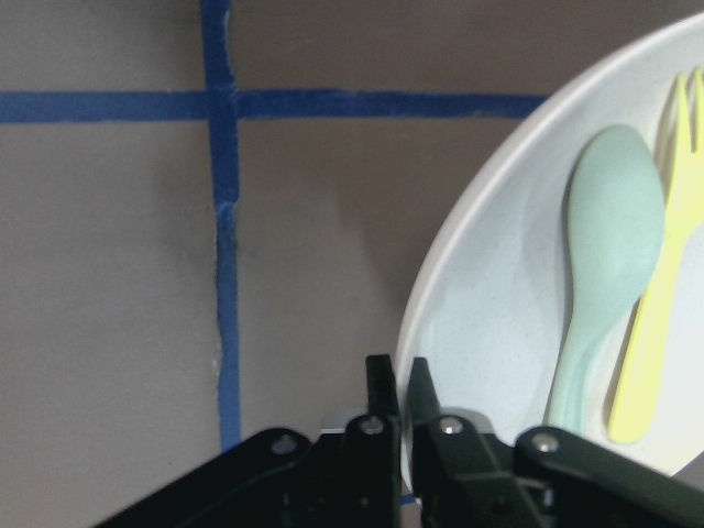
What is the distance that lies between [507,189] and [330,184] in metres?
0.085

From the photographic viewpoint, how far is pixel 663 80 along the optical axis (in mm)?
143

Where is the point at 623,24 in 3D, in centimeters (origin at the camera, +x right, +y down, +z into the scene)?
(11.2, -10.2, 21.9)

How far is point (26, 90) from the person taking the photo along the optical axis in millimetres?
163

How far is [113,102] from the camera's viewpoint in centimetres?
17.3

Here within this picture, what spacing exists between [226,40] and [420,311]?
0.374ft

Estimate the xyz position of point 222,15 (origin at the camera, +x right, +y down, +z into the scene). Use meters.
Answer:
(-0.046, -0.082, 0.171)

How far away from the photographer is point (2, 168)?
0.562ft

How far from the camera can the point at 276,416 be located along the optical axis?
0.254 meters

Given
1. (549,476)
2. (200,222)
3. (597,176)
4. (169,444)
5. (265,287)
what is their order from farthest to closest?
(169,444)
(265,287)
(200,222)
(597,176)
(549,476)

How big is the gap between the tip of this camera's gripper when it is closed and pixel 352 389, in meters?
0.107

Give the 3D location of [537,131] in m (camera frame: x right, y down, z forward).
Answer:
(0.045, -0.033, 0.132)

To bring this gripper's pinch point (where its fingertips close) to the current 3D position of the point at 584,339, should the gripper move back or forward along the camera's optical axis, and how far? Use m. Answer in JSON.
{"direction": "forward", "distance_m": 0.025}

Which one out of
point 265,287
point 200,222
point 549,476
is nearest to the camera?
point 549,476

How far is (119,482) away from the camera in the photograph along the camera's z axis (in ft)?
0.805

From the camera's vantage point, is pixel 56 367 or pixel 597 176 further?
pixel 56 367

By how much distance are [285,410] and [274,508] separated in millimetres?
154

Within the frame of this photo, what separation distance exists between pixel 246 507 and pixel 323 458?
0.055 ft

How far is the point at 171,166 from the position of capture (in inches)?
7.39

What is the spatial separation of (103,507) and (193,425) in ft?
0.208

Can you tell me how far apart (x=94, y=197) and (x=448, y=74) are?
14.2 centimetres

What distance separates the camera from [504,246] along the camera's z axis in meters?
0.156

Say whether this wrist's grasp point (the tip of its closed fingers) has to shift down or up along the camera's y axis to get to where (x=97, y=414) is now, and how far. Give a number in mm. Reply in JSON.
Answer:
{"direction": "down", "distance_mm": 28}

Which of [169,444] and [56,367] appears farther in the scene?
[169,444]

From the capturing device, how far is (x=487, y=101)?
0.215 metres

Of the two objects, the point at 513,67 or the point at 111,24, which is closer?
the point at 111,24

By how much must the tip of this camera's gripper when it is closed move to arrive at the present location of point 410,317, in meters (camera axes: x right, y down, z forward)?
(0.002, -0.023, -0.017)
